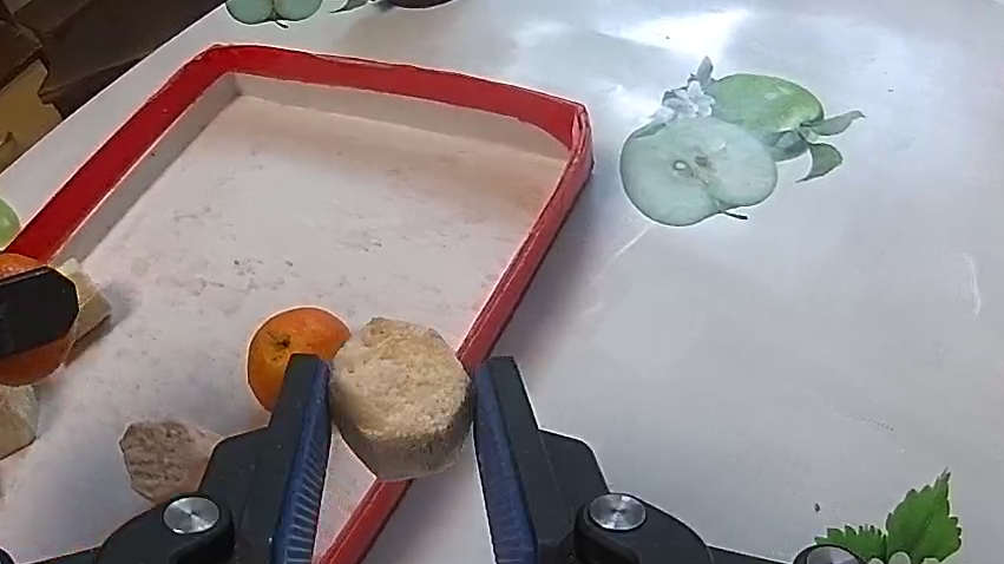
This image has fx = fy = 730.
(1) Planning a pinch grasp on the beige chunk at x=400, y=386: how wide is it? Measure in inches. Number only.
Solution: 0.9
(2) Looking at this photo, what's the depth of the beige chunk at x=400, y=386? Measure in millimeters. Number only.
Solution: 118
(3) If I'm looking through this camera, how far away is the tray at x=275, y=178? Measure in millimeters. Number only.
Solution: 310
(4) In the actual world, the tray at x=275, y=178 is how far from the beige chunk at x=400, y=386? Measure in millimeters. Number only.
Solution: 202
